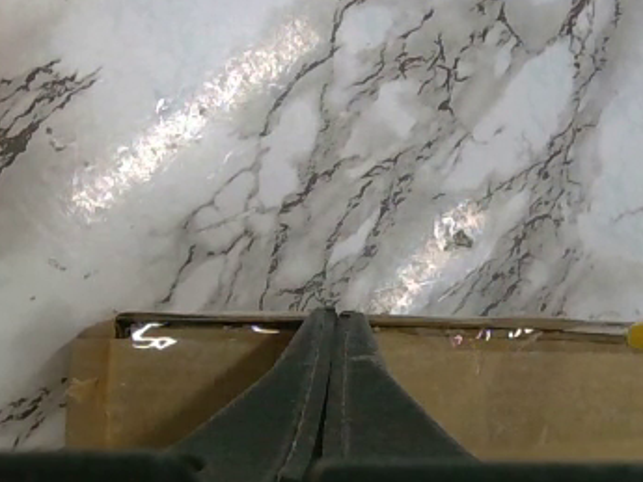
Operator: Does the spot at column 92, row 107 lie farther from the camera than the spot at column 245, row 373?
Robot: yes
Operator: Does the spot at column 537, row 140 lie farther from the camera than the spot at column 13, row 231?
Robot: yes
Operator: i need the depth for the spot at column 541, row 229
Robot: Somewhere near 24.3 centimetres.
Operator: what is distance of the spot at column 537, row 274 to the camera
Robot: It's 24.0 centimetres away.
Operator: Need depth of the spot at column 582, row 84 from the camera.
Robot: Maybe 25.7 centimetres.
